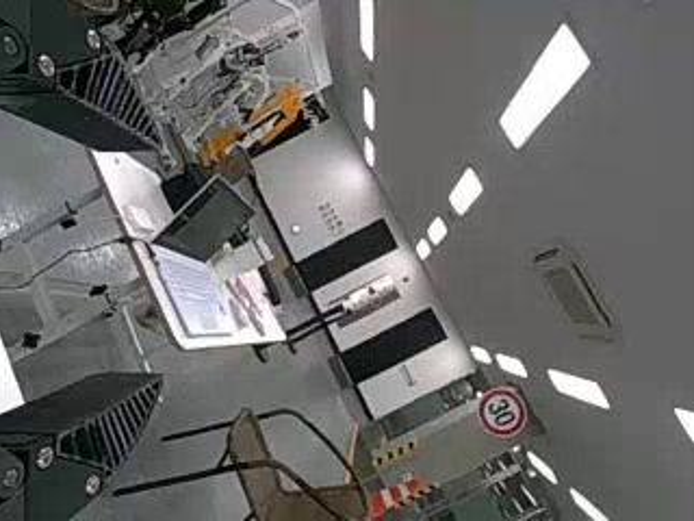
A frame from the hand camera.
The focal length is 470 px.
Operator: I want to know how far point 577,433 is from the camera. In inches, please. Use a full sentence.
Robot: From the viewpoint of this photo, point 577,433 is 232.9in away.
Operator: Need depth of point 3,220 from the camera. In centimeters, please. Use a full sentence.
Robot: The range from the camera to point 3,220 is 178.2cm.
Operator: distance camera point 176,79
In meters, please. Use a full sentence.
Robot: Point 176,79 appears at a camera distance of 4.927m.
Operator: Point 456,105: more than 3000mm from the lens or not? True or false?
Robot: true
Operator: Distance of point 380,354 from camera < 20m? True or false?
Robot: true
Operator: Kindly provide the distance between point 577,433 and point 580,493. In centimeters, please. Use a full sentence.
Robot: Point 577,433 and point 580,493 are 192.6cm apart.
